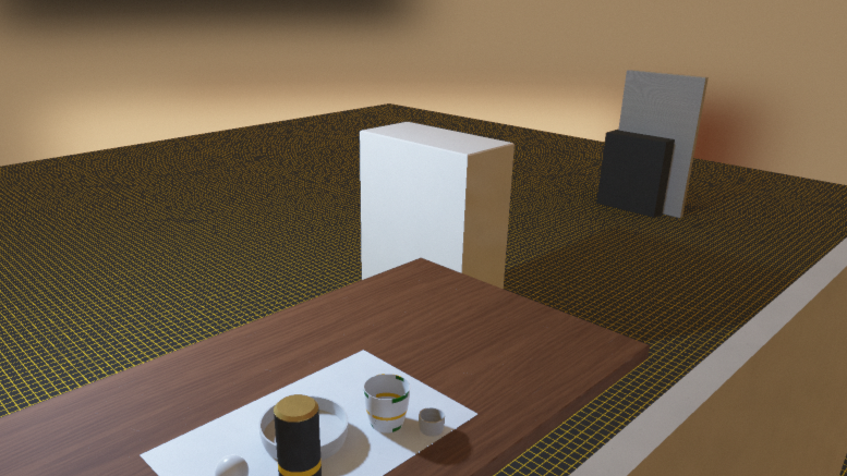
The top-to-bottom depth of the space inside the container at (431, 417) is 0.9 inches.
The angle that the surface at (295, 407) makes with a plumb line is 90 degrees.
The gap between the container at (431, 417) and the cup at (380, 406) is 0.7 inches.
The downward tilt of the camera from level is 21 degrees.
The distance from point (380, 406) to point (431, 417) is 3.6 inches.
